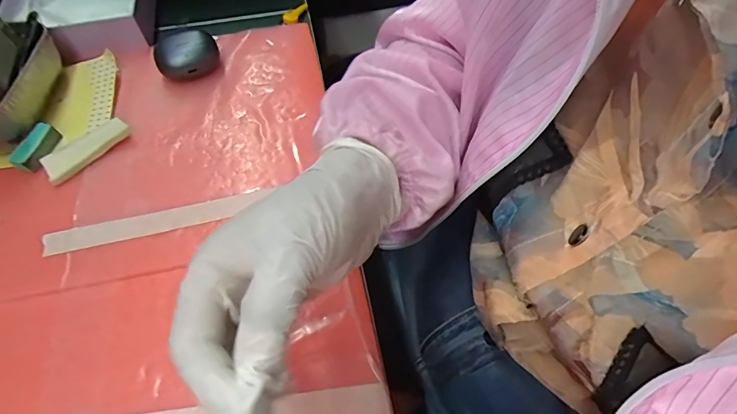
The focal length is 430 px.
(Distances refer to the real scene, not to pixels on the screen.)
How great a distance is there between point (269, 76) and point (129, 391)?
0.28 meters

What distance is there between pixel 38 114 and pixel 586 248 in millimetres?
445

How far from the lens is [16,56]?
37.2 cm

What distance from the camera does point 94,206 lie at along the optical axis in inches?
12.92

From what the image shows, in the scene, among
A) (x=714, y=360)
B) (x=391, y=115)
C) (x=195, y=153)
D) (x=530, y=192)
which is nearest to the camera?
(x=714, y=360)

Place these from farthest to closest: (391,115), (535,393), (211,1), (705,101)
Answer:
(211,1)
(535,393)
(391,115)
(705,101)

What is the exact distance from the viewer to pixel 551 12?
0.647 feet

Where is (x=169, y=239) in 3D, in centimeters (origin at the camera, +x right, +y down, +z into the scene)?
(-14.5, 2.3, 31.4)

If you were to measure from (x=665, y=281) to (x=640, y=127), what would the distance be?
0.06m

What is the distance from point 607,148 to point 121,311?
0.30m

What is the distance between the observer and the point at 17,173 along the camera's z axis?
0.34 m

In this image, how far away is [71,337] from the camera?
27.4 cm

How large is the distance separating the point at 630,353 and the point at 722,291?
3.9 cm

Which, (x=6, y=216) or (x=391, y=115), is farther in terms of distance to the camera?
(x=6, y=216)

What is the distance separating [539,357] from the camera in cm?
25.5

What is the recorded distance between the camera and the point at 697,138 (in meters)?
0.16

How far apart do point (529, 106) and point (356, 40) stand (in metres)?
0.82

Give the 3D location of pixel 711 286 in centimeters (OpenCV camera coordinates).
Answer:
(12.4, 2.9, 15.5)

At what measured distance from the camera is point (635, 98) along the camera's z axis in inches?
6.75

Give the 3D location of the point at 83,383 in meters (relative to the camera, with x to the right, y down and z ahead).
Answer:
(-0.172, 0.107, 0.259)

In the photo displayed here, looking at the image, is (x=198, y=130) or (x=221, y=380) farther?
(x=198, y=130)

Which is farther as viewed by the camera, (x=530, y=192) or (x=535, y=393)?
(x=535, y=393)

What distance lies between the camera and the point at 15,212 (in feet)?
1.07
